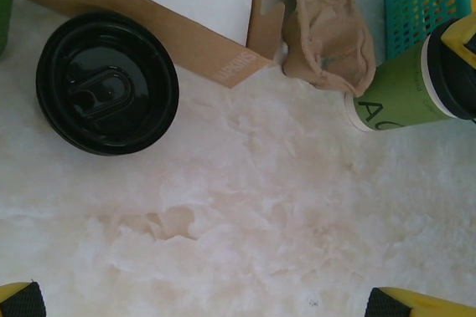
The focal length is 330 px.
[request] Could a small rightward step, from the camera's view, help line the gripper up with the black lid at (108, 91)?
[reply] no
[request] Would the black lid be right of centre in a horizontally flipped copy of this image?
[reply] yes
